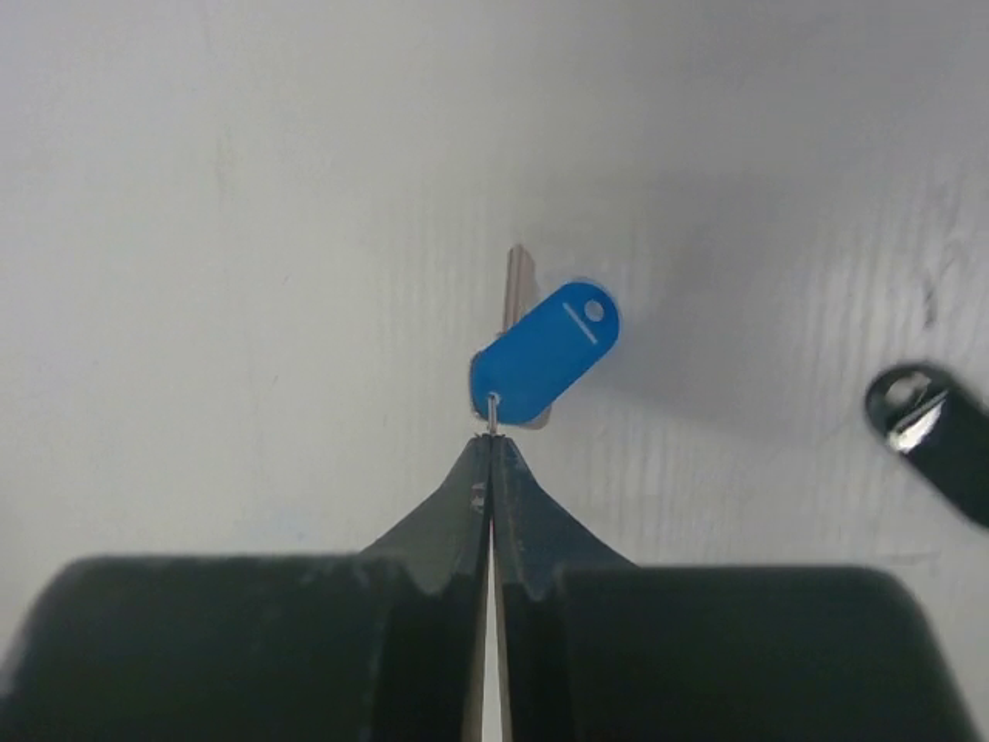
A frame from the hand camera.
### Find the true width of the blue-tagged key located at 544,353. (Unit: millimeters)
21

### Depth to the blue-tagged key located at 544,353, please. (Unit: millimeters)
150

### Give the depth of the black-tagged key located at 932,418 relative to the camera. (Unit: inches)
5.8

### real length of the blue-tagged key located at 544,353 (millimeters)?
47

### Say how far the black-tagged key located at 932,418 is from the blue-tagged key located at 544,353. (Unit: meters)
0.097

